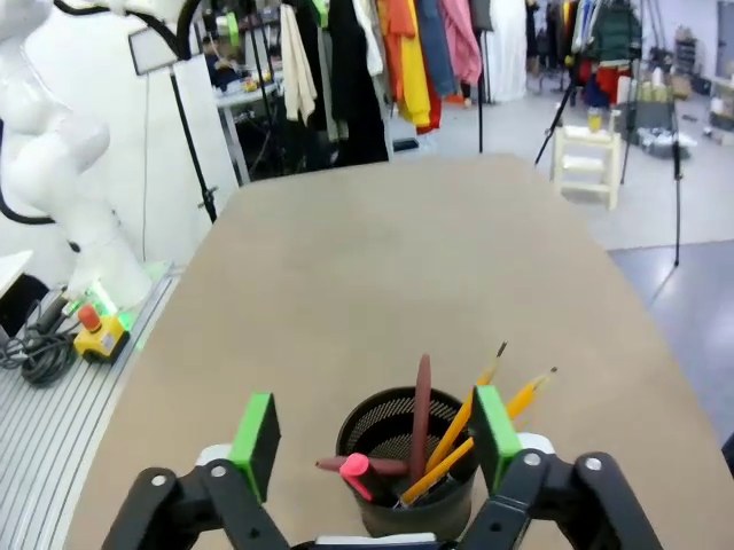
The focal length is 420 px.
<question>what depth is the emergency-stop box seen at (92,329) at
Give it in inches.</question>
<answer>24.7 in</answer>
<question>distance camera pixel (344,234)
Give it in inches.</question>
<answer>24.0 in</answer>
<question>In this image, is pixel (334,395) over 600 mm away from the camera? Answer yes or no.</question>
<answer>no</answer>
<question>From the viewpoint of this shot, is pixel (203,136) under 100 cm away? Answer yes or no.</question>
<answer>no</answer>
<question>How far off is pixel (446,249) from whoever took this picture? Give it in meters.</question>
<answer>0.544 m</answer>
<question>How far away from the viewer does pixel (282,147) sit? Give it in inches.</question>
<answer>126.7 in</answer>
